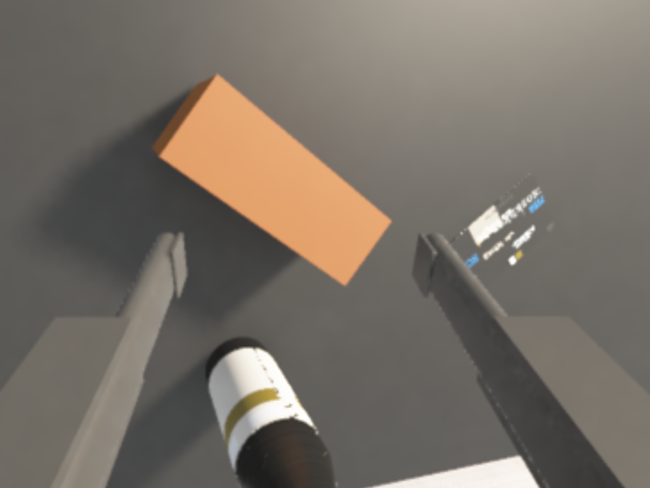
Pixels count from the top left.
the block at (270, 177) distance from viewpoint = 19 cm
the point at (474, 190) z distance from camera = 31 cm
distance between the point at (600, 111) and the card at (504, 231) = 12 cm
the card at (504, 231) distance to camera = 33 cm
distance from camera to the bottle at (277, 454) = 18 cm
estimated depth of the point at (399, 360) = 33 cm
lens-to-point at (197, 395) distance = 26 cm
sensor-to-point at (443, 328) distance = 34 cm
